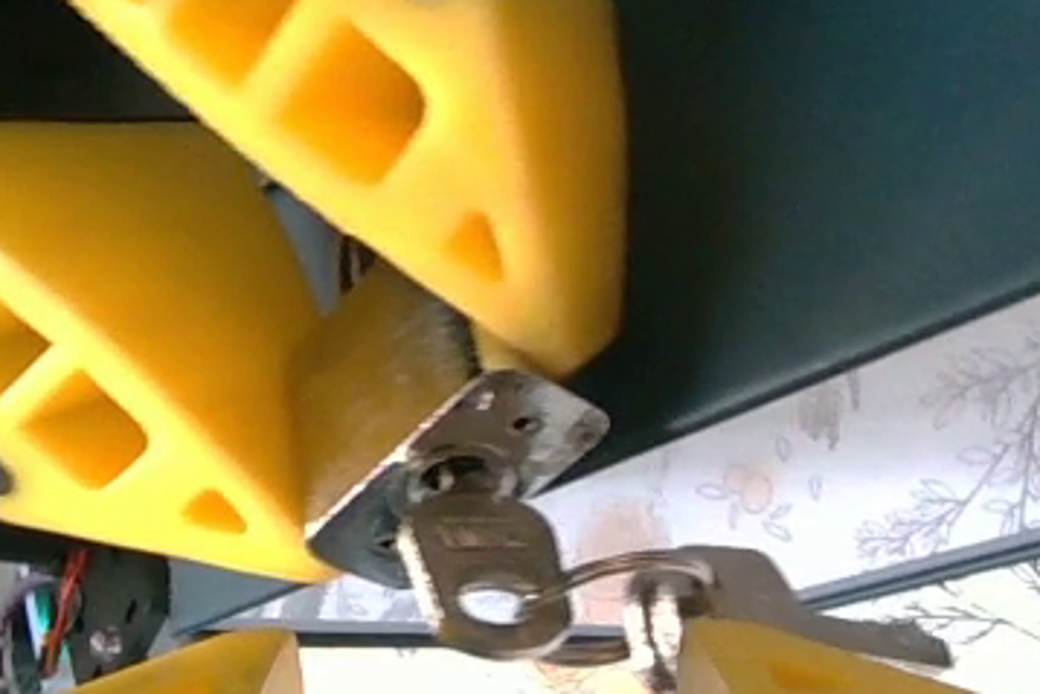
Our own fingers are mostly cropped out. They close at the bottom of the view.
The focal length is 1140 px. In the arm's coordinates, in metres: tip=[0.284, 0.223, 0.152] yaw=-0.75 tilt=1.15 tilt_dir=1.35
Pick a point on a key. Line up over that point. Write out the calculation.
Key: at (463, 544)
Where the gripper would land: (490, 678)
Gap right in the image ≈ 0.000 m
Gap up in the image ≈ 0.011 m
Image right, in the arm's axes = (cos(yaw), sin(yaw)) = (cos(-0.75), sin(-0.75)) = (0.732, -0.682)
Image up, in the arm's axes = (-sin(yaw), cos(yaw)) = (0.682, 0.732)
Move = gap right × image right + gap up × image up = 0.000 × (0.732, -0.682) + 0.011 × (0.682, 0.732) = (0.008, 0.008) m
New position = tip + move = (0.284, 0.223) + (0.008, 0.008) = (0.292, 0.231) m
Length of the move = √(0.008² + 0.008²) = 0.011 m
Lined up before the move (within 0.02 m)? 0.011 < 0.02, so yes
